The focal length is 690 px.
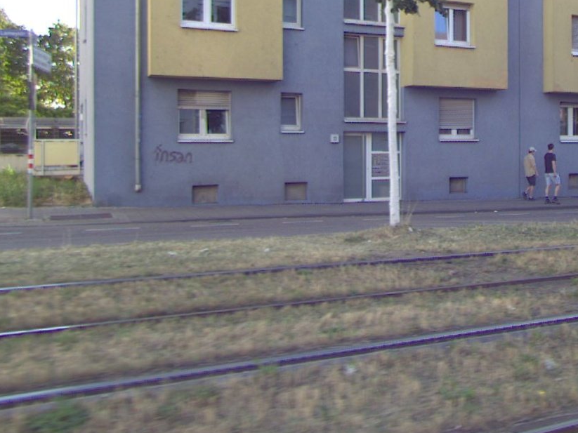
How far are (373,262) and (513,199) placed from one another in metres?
13.7

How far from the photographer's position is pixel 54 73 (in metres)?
48.9

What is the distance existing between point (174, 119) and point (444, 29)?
828 cm

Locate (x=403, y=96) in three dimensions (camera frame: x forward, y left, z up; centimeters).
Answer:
(2034, -341, 343)

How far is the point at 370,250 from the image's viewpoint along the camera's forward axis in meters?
8.37

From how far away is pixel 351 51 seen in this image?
65.7ft

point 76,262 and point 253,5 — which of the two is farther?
point 253,5

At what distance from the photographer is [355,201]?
19017mm

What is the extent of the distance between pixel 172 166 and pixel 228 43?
338 cm

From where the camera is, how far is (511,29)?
2124 centimetres

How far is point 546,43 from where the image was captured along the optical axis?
2128cm

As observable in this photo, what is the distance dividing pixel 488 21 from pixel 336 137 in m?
6.00

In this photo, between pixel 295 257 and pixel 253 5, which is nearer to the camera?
pixel 295 257

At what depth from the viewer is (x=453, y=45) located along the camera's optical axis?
2000 cm

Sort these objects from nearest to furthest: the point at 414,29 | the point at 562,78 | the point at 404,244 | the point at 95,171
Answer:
1. the point at 404,244
2. the point at 95,171
3. the point at 414,29
4. the point at 562,78

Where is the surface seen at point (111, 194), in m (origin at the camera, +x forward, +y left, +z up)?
(18.22, 4.28, 0.58)

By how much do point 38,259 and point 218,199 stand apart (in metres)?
10.9

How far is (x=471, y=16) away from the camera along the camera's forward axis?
20.2 meters

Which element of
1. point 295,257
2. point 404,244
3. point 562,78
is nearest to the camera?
point 295,257

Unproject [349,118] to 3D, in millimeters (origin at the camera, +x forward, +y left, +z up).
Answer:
(19911, -1751, 2704)

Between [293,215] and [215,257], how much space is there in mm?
7856

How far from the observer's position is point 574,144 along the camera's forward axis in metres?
22.5

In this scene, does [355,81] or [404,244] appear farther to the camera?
[355,81]
